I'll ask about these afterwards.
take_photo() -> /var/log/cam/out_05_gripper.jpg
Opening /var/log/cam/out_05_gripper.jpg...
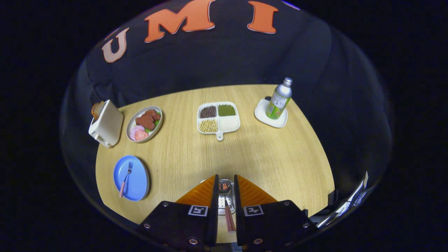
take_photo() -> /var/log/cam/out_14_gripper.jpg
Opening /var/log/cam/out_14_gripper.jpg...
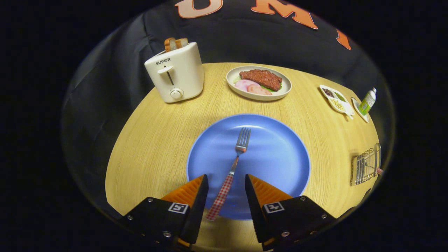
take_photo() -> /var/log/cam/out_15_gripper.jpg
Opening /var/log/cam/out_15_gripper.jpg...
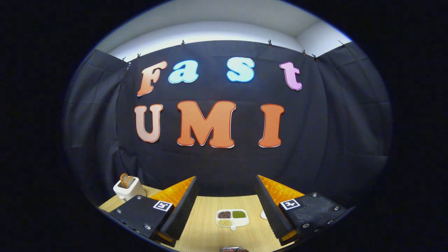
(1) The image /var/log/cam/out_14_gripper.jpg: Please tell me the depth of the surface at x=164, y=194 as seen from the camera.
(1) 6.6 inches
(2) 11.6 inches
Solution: (1) 6.6 inches
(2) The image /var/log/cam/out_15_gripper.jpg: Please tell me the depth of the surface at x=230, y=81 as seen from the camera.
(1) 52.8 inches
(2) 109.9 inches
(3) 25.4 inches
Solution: (3) 25.4 inches
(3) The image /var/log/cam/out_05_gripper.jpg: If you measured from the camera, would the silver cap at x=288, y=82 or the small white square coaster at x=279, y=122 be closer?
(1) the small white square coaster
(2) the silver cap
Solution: (2) the silver cap
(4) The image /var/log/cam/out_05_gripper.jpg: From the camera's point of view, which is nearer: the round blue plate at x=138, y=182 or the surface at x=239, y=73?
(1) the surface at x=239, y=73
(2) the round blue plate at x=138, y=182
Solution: (2) the round blue plate at x=138, y=182
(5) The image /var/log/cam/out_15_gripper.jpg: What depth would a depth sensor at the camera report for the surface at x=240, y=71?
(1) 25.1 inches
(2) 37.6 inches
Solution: (1) 25.1 inches
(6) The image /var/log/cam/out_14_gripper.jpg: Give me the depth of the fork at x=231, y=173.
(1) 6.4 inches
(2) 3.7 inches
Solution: (1) 6.4 inches
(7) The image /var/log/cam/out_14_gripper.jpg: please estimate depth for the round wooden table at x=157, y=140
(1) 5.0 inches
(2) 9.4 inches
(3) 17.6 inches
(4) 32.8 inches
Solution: (2) 9.4 inches
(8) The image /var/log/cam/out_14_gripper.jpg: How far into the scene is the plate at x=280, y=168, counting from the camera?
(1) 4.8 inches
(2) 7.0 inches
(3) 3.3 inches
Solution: (2) 7.0 inches
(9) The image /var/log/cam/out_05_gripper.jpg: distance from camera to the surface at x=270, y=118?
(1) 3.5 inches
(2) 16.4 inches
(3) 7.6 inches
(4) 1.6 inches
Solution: (2) 16.4 inches
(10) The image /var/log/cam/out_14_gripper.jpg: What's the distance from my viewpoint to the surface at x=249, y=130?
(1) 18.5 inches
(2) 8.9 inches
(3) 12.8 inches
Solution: (2) 8.9 inches
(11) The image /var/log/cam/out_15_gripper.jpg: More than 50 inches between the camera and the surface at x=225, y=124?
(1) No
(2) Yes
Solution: (1) No
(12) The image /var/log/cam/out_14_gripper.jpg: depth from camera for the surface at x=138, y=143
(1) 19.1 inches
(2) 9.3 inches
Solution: (2) 9.3 inches
